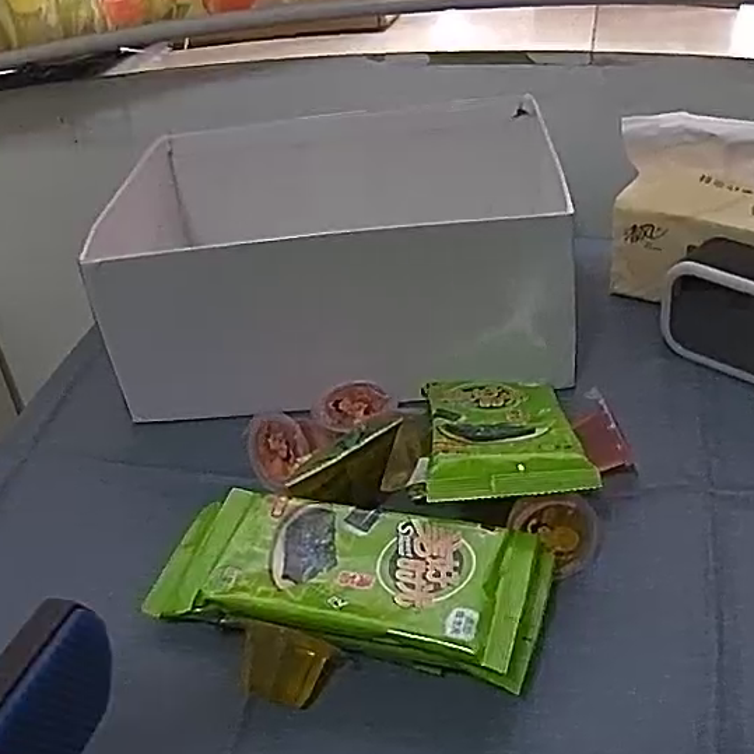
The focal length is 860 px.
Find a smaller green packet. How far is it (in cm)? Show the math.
Pixel: (494, 437)
Endpoints: (431, 442), (579, 442)
Apparent size = 579 - 431 = 148 px
Real size: about 7.1 cm
Depth = focal length * real size / apparent size = 860 * 7.1 / 148 = 41.3 cm
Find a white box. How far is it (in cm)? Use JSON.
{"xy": [262, 266], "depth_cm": 46.9}
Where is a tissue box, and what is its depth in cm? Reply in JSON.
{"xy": [666, 216], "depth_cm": 55.5}
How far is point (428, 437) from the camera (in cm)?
46.5
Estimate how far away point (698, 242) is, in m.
0.552
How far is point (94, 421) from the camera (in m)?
0.535
